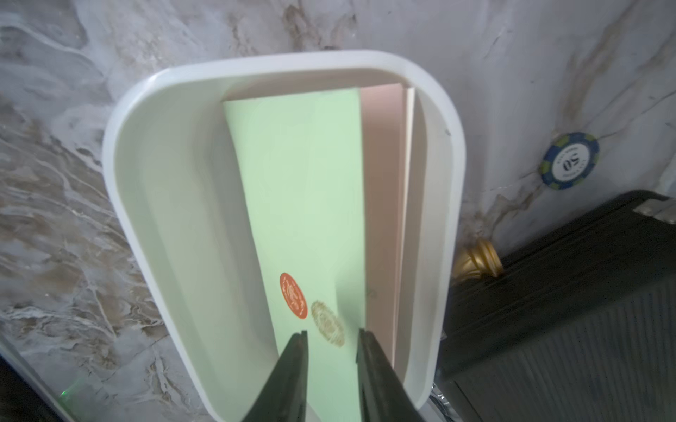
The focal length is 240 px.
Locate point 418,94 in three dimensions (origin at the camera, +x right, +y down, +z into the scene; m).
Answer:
(0.035, -0.045, 0.098)

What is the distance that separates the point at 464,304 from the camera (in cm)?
18.9

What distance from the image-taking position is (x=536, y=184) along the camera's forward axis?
183mm

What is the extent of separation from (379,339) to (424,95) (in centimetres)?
11.1

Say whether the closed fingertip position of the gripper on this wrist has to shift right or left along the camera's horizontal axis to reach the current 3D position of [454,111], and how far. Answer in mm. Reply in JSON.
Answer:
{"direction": "right", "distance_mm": 50}

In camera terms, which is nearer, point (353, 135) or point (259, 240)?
point (353, 135)

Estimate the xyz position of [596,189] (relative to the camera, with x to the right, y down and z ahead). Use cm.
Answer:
(20.7, -1.5, 18.6)

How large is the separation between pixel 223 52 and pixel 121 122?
0.08 m

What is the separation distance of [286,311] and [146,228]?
8.9cm

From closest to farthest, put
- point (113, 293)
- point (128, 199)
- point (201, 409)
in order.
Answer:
1. point (128, 199)
2. point (113, 293)
3. point (201, 409)

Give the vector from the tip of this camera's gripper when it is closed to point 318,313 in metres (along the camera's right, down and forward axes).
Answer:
(-0.008, 0.000, 0.030)

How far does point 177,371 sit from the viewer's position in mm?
248

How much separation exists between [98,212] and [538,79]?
32.3 centimetres

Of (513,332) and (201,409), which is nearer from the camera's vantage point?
(513,332)

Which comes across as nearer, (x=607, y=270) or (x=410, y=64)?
(x=410, y=64)

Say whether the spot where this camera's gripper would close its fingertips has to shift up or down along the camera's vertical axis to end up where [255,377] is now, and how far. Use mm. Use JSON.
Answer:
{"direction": "down", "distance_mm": 88}

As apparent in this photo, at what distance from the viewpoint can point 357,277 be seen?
3.87 inches

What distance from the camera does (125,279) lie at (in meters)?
0.20

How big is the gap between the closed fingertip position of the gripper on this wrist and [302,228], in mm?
50

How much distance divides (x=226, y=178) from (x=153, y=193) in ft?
0.16

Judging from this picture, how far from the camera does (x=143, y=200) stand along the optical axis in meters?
0.12

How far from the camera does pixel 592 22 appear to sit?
0.14 meters

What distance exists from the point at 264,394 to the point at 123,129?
0.11m

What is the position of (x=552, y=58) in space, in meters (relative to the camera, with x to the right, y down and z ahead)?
(0.140, -0.090, 0.151)

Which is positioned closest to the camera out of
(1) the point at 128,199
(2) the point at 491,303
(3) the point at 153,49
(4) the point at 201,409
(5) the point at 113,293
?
(1) the point at 128,199

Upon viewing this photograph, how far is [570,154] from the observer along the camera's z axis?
0.570 feet

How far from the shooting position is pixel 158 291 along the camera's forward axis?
5.00 inches
